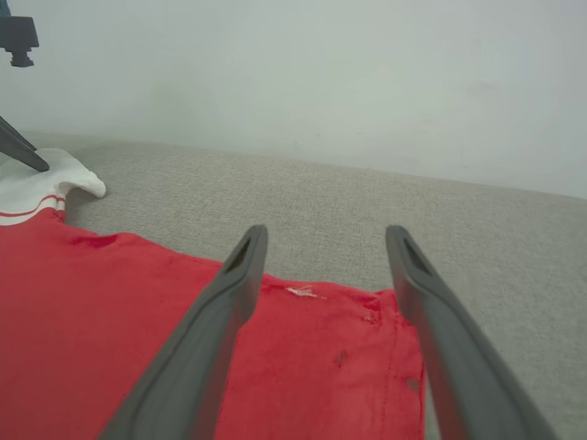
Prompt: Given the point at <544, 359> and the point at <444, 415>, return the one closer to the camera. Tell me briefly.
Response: The point at <444, 415> is closer to the camera.

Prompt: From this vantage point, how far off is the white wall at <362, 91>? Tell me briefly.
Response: The camera is 43.7 cm from the white wall at <362, 91>.

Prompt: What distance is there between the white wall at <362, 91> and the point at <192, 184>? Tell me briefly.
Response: Close to 28.8 cm.

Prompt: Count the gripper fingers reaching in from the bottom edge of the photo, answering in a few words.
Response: Two fingers.

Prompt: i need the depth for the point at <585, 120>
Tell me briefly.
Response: The camera is 36.6 cm from the point at <585, 120>.

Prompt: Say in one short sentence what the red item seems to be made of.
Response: It seems to be made of soft fabric.

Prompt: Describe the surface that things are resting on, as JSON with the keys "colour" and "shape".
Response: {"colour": "grey", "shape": "flat"}

